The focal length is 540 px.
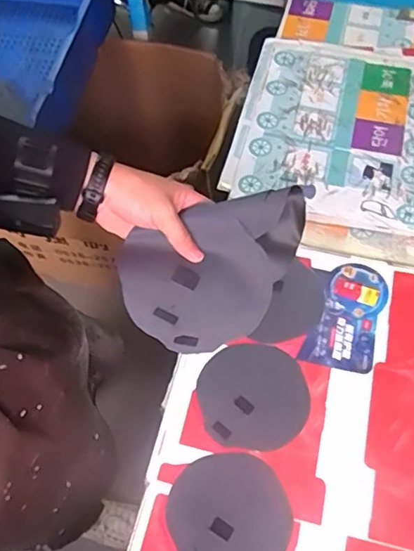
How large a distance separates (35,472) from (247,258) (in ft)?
0.990

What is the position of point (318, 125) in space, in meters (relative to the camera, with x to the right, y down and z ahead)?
(0.203, -0.271, 0.989)

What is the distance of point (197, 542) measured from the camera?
0.633m

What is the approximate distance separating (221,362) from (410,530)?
12.37 inches

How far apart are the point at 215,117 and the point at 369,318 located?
84.3 cm

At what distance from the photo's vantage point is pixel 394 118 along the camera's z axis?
99.5 centimetres

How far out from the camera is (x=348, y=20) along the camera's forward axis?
3.845 feet

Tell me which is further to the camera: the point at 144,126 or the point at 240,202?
the point at 144,126

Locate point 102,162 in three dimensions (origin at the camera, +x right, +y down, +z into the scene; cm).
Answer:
(-10.3, -11.1, 53.6)

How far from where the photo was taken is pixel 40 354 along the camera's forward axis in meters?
0.491

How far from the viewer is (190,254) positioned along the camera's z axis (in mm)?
578

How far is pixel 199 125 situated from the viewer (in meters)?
1.479

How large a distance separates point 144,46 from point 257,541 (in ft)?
4.029

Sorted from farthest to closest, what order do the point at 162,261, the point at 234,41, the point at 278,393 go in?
1. the point at 234,41
2. the point at 278,393
3. the point at 162,261

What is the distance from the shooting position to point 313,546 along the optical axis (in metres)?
0.633

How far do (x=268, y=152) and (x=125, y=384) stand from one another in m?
0.834

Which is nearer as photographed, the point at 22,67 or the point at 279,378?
the point at 279,378

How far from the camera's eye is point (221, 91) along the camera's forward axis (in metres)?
1.402

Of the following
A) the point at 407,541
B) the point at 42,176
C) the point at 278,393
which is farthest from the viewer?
the point at 278,393

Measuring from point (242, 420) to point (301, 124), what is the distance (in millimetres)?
564

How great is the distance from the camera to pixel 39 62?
4.524 feet

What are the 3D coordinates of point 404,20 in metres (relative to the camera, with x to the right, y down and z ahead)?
(0.410, -0.527, 1.141)

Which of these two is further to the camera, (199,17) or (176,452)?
(199,17)
